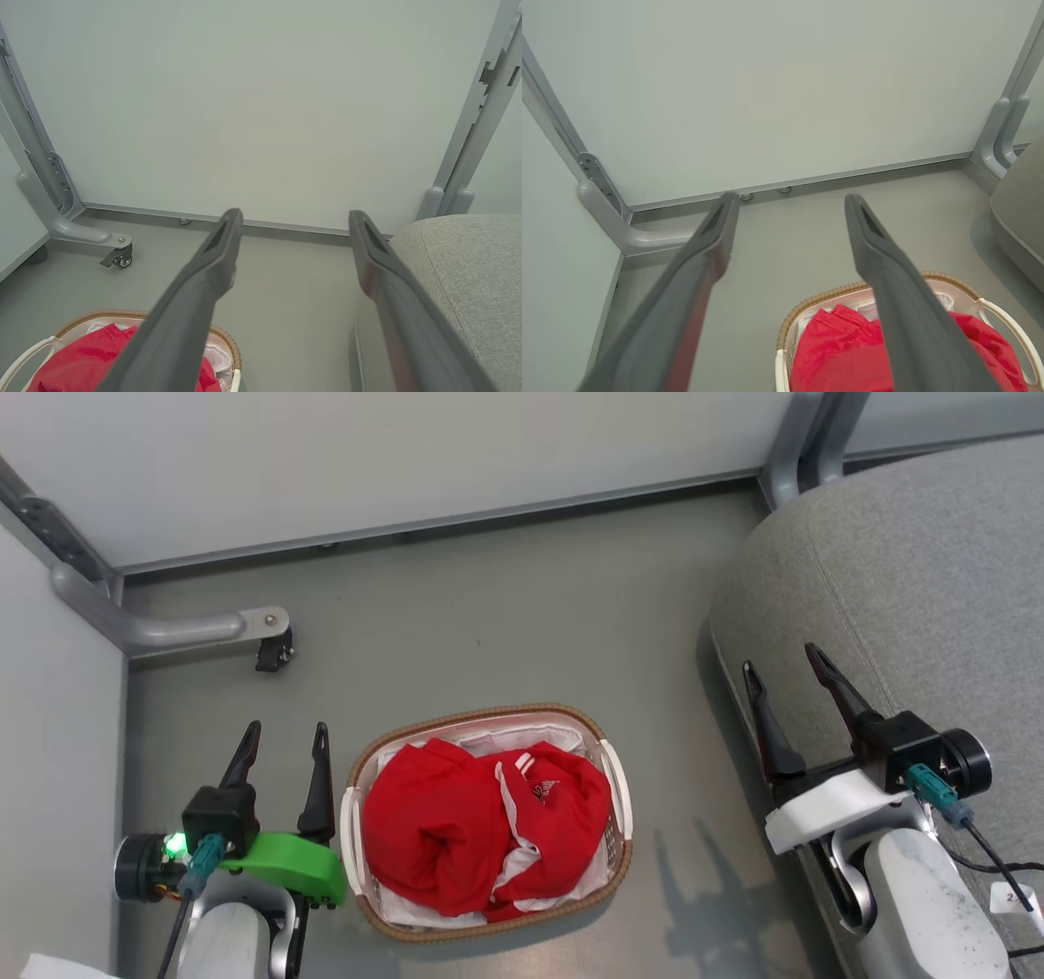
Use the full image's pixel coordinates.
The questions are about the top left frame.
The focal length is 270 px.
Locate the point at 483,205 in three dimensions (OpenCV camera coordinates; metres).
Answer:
(0.517, 0.023, 0.568)

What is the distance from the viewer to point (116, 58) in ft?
1.812

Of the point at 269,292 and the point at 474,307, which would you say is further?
the point at 269,292

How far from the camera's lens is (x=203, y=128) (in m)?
0.601

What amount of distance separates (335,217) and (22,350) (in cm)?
71.7

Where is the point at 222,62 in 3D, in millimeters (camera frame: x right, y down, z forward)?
(-74, -255, 516)

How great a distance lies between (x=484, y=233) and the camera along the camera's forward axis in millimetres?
286

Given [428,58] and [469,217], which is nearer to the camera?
[469,217]

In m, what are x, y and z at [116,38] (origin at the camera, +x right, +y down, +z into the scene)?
(-0.279, -0.305, 0.530)

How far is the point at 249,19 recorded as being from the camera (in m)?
0.464

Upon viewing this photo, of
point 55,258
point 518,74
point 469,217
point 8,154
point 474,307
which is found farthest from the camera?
point 55,258

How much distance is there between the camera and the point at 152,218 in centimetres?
86.6

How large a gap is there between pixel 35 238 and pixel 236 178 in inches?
19.53

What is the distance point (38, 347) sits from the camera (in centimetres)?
38.5

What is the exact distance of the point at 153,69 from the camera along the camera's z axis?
21.72 inches

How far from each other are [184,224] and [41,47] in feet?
1.743

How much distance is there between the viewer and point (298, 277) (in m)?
0.658

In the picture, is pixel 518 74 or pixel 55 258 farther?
pixel 55 258

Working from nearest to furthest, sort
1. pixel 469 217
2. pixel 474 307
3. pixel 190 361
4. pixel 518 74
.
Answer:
pixel 190 361 < pixel 474 307 < pixel 469 217 < pixel 518 74

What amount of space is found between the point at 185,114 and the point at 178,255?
0.370 metres

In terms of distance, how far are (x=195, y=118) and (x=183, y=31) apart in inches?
6.57

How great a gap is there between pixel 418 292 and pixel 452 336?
0.51 inches

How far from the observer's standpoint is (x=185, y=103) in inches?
22.75
